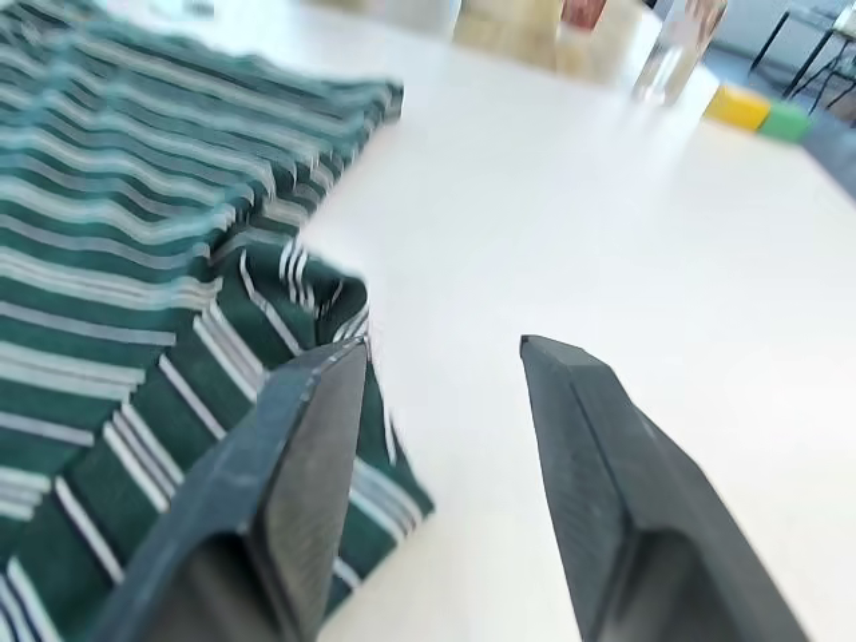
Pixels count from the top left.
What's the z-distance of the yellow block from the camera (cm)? about 48.1 centimeters
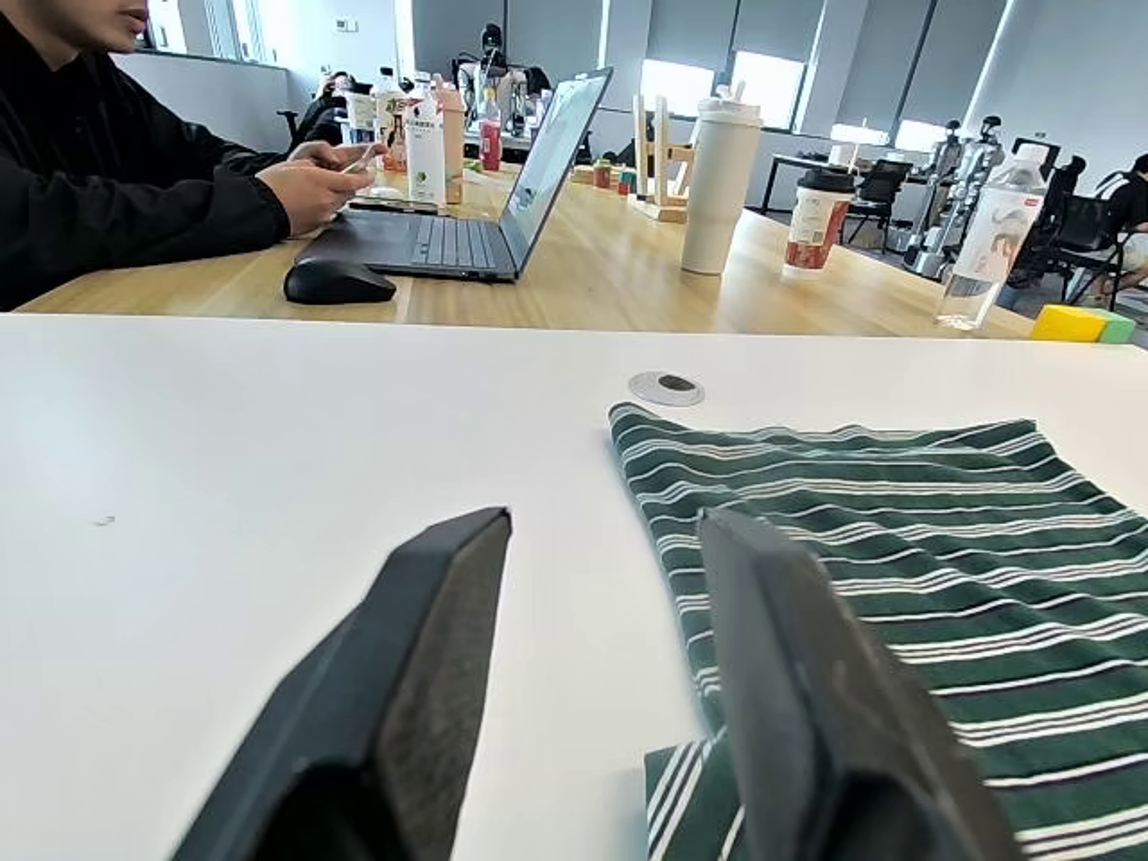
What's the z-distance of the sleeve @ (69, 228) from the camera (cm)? about 47.6 centimeters
